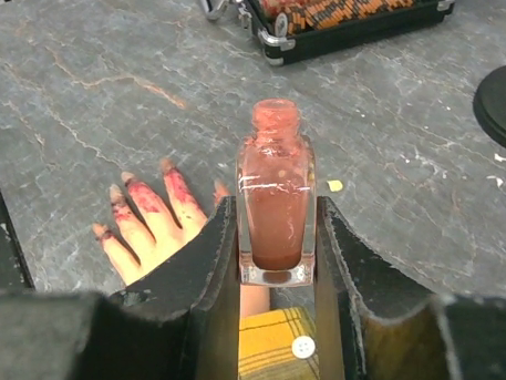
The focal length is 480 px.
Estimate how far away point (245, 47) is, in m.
0.496
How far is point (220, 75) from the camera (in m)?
0.468
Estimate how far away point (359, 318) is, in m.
0.063
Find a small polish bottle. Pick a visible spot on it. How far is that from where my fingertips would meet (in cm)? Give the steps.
Where the fingertips would meet: pixel (280, 206), depth ≈ 15.0 cm
Small polish bottle: pixel (276, 199), depth ≈ 11.8 cm
Ahead = object depth − fingertip depth = 11.8 − 15.0 = -3.2 cm
Right of the fingertips ≈ -0.1 cm
Down from the fingertips ≈ -0.5 cm
Distance = √(ahead² + right² + down²) = √((-3.2)² + (-0.1)² + (-0.5)²) = 3.2 cm
